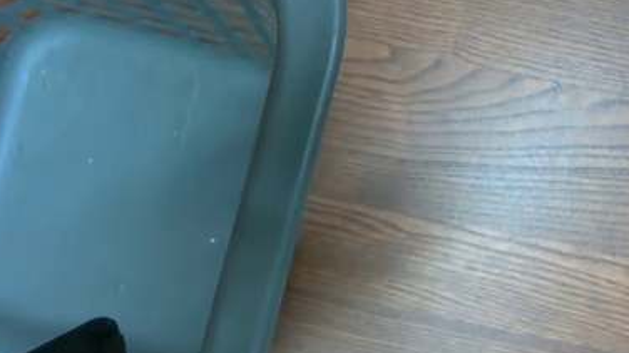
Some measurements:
Prompt: depth from camera for point (288, 158)
Measure in cm. Number only.
Response: 13.4

Prompt: Depth ordering question: point (586, 47) in front of point (243, 241) relative to the camera? Return a boolean.
Response: False

Prompt: Camera distance of point (403, 129)? Measure in cm. Number only.
Response: 41.0

Prompt: Point (246, 101) — depth? Measure in cm. Number only.
Response: 42.6

Prompt: I'd like the distance from the camera to point (484, 186). Measure in cm. Number only.
Response: 40.0

Prompt: For the log: distance between point (566, 198) and point (243, 241)? Measure in cm. Number only.
Response: 32.7

Prompt: From where this photo was taken, how far away is point (566, 198)? Measure in cm. Number only.
Response: 38.9

Prompt: In three-dimensional space, how far apart are point (586, 47) and point (484, 186)? Measure in cm. Number only.
Response: 13.2

